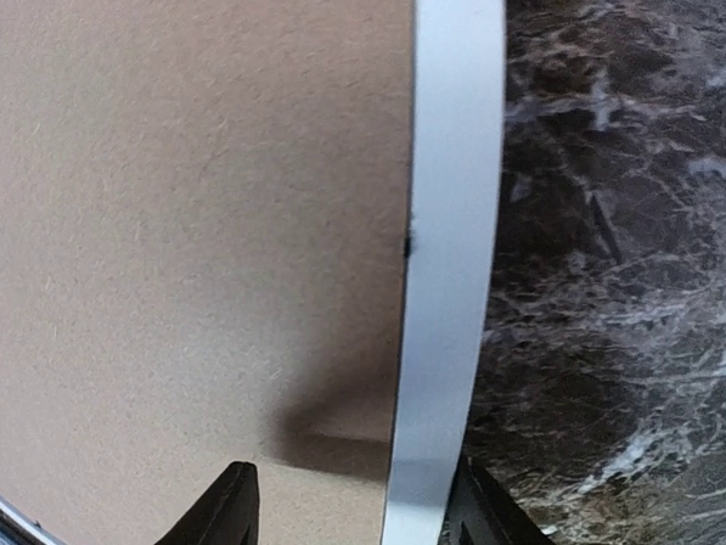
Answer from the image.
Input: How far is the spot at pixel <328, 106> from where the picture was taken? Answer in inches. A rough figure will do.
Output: 3 inches
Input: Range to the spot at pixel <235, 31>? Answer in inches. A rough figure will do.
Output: 3 inches
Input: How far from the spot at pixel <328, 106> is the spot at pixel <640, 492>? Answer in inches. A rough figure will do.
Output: 5 inches
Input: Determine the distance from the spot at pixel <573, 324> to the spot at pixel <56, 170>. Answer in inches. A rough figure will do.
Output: 6 inches
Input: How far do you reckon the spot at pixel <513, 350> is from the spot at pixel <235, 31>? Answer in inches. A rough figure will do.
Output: 4 inches
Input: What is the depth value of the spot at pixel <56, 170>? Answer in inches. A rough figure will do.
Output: 4 inches
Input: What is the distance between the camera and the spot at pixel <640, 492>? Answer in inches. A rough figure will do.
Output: 4 inches
